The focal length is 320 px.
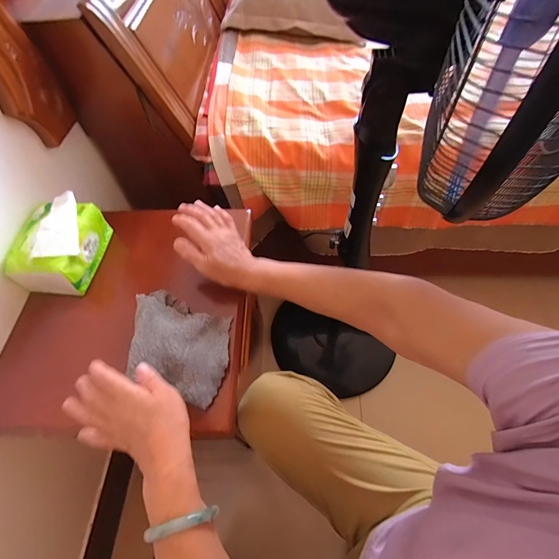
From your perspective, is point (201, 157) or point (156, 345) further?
point (201, 157)

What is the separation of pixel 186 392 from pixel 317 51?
36.99 inches

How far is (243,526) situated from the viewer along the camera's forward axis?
1.032 meters

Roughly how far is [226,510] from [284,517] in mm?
190

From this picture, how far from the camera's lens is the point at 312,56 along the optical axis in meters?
0.885

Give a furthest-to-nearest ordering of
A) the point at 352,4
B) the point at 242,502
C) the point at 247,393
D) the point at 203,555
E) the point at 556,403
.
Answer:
the point at 242,502 → the point at 247,393 → the point at 352,4 → the point at 203,555 → the point at 556,403

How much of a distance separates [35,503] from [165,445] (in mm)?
644

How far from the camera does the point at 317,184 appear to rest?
69.1cm

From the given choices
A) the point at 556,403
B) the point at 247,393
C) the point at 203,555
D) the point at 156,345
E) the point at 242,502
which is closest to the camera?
the point at 556,403

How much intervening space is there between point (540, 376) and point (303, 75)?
0.814m

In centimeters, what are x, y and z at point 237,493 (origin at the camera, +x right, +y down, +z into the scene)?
(-13.8, 71.0, 107.1)

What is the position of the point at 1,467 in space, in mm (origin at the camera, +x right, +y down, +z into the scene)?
(-575, 389, 670)

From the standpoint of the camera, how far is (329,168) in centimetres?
67.1

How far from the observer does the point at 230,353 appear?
44.7 cm

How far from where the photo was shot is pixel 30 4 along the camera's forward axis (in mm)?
508

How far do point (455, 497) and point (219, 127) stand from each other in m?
0.688

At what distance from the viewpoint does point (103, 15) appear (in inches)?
19.95

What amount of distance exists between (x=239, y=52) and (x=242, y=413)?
0.890 m

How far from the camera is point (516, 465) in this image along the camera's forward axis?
24.9 centimetres

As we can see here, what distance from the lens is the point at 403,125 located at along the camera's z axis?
2.261ft

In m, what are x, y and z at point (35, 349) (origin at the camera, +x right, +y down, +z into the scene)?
(-0.354, 0.101, 0.468)

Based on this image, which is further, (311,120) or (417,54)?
(311,120)

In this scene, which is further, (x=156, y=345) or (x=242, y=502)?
(x=242, y=502)
